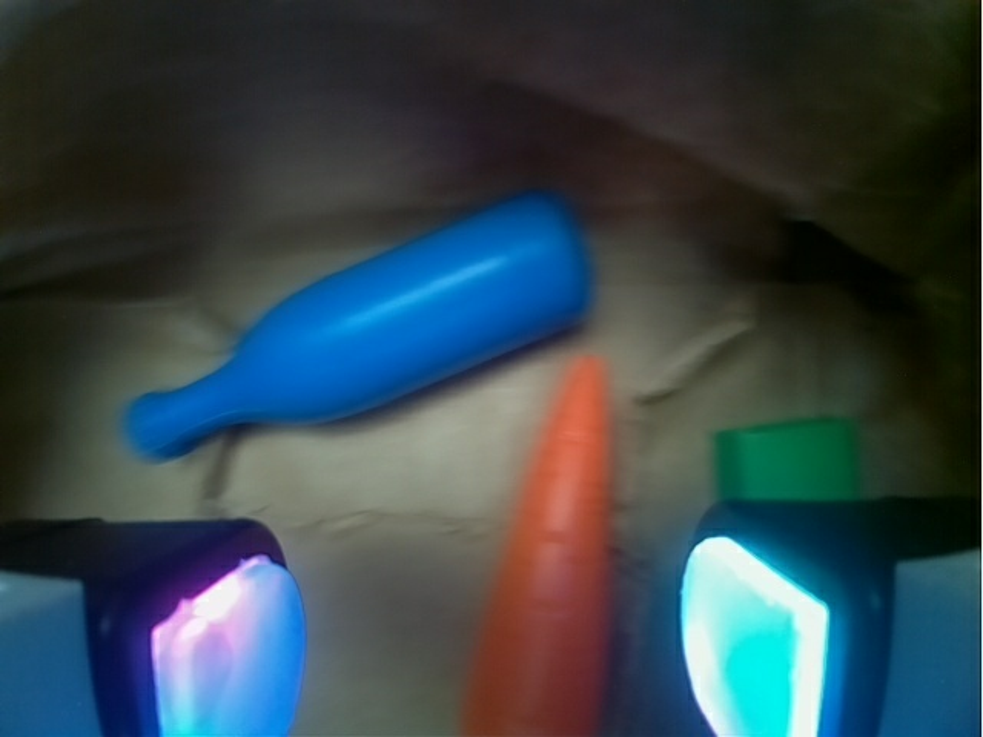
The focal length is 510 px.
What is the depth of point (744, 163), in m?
0.084
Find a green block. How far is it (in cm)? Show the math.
Position in the image: (788, 458)
Endpoints: (714, 459), (857, 459)
Size in the image = 857 − 714 = 143 px
Real size ≈ 3.3 cm
Distance = focal length × real size ÷ size in the image = 510 × 3.3 ÷ 143 = 11.8 cm
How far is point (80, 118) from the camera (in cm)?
9.5
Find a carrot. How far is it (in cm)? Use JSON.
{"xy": [553, 568], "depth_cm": 10.6}
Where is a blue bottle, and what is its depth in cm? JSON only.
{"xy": [384, 330], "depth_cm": 10.8}
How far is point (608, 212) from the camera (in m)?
0.131
